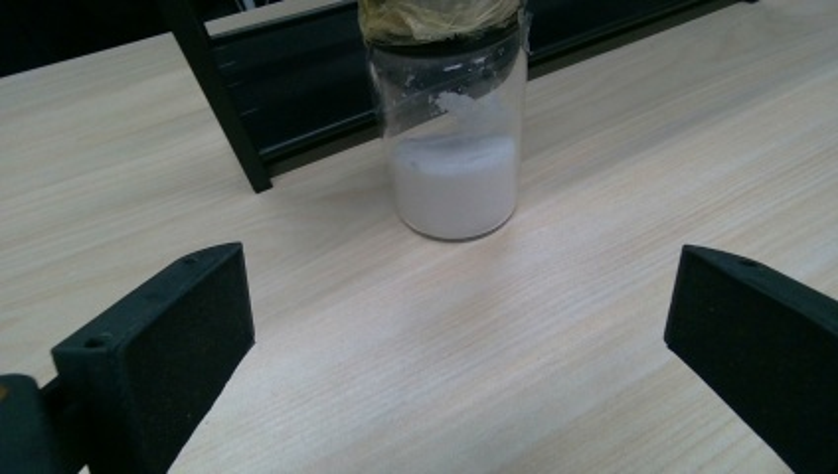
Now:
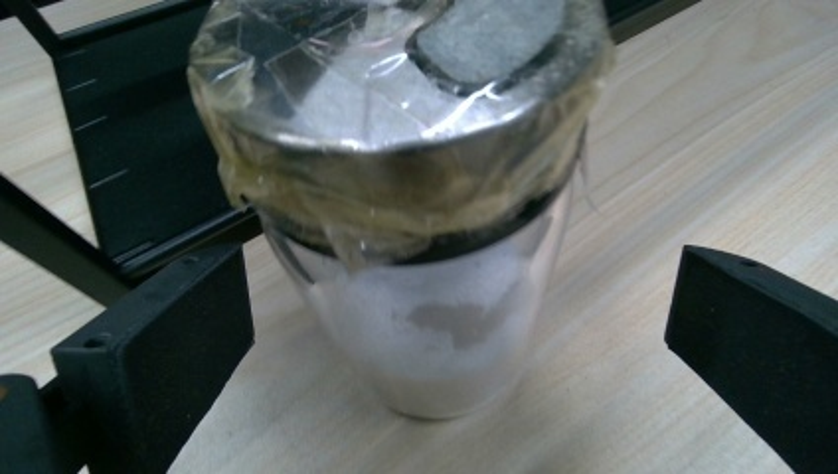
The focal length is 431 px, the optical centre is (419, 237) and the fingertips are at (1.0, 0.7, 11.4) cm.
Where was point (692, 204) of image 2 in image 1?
[650, 141]
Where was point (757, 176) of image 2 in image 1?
[704, 127]
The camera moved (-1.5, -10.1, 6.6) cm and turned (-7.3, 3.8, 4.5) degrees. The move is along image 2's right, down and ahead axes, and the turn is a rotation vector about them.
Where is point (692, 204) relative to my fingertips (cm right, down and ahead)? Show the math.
Same point in image 1: (650, 141)
Lens distortion: small
With the camera's turn undone = (650, 141) rotated by (7.3, -3.8, -4.5) degrees = (612, 68)
Parallax in y = 68 - 204 = -136 px
Pixels from centre = 68 - 237 = -169 px
Depth = (focal length * move down - pixels from centre * move ahead) / parallax = (431 * (-10.1) - (-169) * 6.6) / (-136) = (-4353.1 - (-1115.4)) / (-136) = -3237.7 / (-136) = 23.8 cm
Right of the camera: about 15.3 cm
Down from the camera: about -1.9 cm
From the fingertips = (right, down, depth) - fingertips = (15.3, -1.9, 23.8) - (1.0, 0.7, 11.4) = (14.3, -2.6, 12.4) cm
Is that point where the fingertips would close? no
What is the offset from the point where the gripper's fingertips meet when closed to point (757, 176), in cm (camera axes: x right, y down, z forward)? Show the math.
Same point in image 1: (704, 127)
Lens distortion: small
With the camera's turn undone = (704, 127) rotated by (7.3, -3.8, -4.5) degrees = (664, 51)
Parallax in y = 51 - 176 = -125 px
Pixels from centre = 51 - 237 = -186 px
Depth = (focal length * move down - pixels from centre * move ahead) / parallax = (431 * (-10.1) - (-186) * 6.6) / (-125) = (-4353.1 - (-1227.6)) / (-125) = -3125.5 / (-125) = 25.0 cm
Right of the camera: about 19.9 cm
Down from the camera: about -3.6 cm
From the fingertips = (right, down, depth) - fingertips = (19.9, -3.6, 25.0) - (1.0, 0.7, 11.4) = (18.9, -4.3, 13.6) cm
Is that point where the fingertips would close? no
